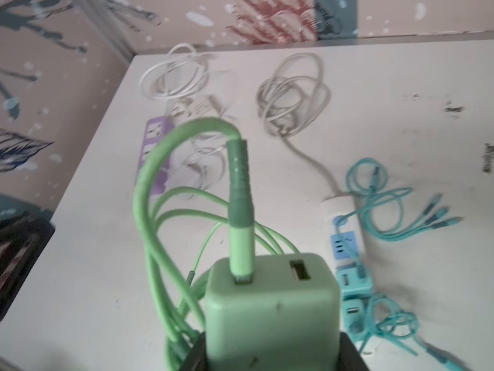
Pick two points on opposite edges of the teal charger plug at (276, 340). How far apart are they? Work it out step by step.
Physical size: about 3.9 cm
Edge pixels: (206, 344), (339, 338)
Size in pixels = sqrt((339 - 206)^2 + (344 - 338)^2) = 133 px
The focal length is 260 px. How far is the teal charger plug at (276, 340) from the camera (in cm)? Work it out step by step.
Depth = focal length * physical size / size in pixels = 260 * 3.9 / 133 = 7.6 cm
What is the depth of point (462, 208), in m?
0.37
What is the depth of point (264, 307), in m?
0.07
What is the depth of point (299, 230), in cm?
42.5
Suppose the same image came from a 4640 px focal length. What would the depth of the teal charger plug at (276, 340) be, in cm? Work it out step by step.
Depth = focal length * physical size / size in pixels = 4640 * 3.9 / 133 = 136.1 cm
